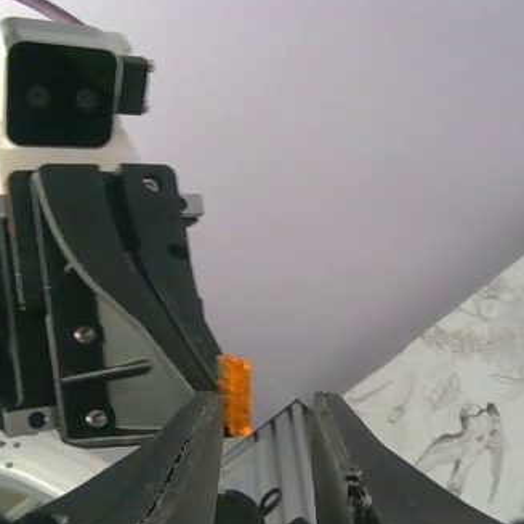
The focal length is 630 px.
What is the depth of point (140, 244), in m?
0.219
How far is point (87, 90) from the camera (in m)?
0.241
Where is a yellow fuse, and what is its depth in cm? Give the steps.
Position in the image: (234, 370)
Opposite edges: (235, 357), (237, 434)
Apparent span = sqrt((237 - 235)^2 + (434 - 357)^2) = 77 px
True span: about 2.0 cm
Depth = focal length * true span / apparent span = 630 * 2.0 / 77 = 16.4 cm
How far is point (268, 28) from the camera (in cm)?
61.8
